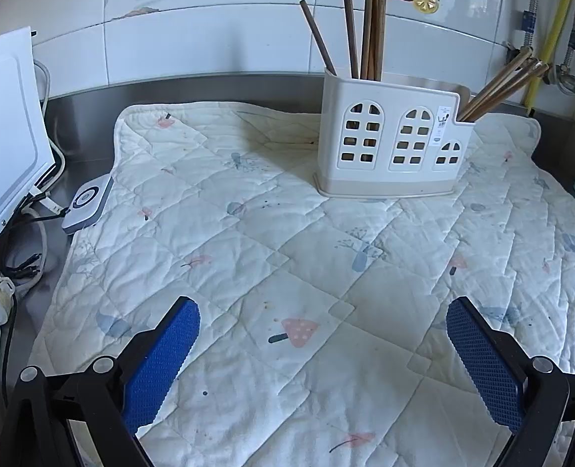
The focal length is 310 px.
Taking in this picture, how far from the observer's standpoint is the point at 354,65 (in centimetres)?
25.7

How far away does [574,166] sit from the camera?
469 mm

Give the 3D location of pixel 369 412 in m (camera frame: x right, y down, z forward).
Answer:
(0.050, 0.119, 0.171)

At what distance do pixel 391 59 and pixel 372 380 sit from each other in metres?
0.447

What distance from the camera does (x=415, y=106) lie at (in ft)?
0.938

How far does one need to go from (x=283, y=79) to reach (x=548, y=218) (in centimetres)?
44.9

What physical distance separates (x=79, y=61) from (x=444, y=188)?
23.68 inches

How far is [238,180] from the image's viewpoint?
37.9cm

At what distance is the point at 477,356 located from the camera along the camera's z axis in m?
0.077

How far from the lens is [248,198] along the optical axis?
1.148 feet

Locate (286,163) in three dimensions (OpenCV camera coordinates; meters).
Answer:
(-0.003, -0.096, 0.417)

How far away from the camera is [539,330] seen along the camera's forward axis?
0.201 meters

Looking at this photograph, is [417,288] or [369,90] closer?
[417,288]

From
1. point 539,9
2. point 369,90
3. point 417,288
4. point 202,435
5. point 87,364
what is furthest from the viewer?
point 539,9

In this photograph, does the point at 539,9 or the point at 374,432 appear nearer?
the point at 374,432

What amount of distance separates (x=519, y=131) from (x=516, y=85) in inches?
10.82

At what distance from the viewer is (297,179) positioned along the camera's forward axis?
1.269ft

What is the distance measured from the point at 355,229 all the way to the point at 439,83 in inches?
9.02

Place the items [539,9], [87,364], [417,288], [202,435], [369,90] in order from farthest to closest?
[539,9]
[369,90]
[417,288]
[87,364]
[202,435]

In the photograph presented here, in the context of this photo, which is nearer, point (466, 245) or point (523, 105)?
point (466, 245)

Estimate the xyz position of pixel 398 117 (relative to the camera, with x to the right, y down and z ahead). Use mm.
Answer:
(117, -123, 295)

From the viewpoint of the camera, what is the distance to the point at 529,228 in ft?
1.038

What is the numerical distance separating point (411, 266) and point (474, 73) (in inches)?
16.02
